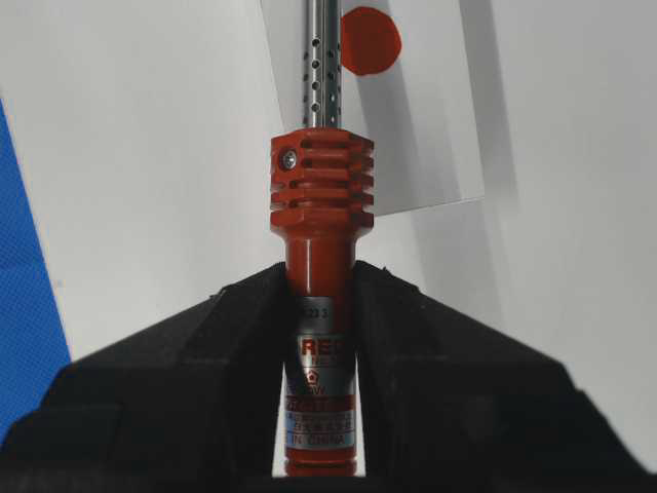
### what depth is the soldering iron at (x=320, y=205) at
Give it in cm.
14.6 cm.

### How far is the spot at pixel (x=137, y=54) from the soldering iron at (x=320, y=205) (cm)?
9.7 cm.

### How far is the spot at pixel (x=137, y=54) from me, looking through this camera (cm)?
20.5 cm.

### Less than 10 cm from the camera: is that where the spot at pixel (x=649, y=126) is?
Nope.

